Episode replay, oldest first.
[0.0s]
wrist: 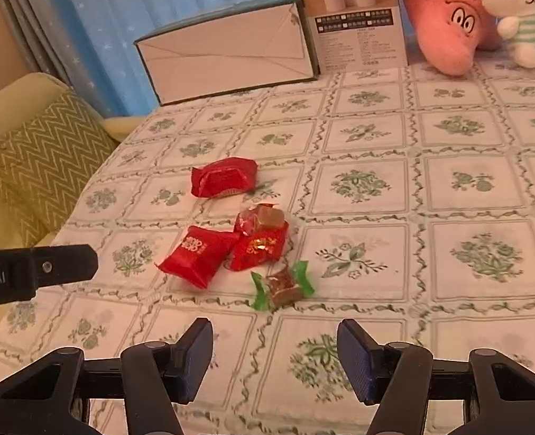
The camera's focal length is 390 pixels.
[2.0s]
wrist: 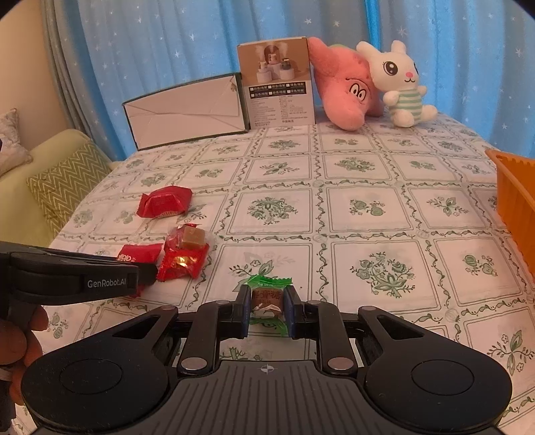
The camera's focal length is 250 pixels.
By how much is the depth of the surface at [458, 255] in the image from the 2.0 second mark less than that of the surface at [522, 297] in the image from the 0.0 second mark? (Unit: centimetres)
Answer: 3.6
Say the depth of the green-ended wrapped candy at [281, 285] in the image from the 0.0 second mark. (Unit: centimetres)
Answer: 26.8
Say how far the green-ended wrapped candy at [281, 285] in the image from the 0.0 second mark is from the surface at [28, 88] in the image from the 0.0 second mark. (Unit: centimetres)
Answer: 133.9
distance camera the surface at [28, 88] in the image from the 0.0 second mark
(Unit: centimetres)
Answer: 116.6
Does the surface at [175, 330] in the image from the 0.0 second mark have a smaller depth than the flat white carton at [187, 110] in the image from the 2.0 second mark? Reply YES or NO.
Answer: YES
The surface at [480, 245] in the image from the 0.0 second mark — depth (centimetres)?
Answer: 25.8
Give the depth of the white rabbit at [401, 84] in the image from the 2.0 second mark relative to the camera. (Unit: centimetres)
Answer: 36.0
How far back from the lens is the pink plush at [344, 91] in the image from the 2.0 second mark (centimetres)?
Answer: 40.6
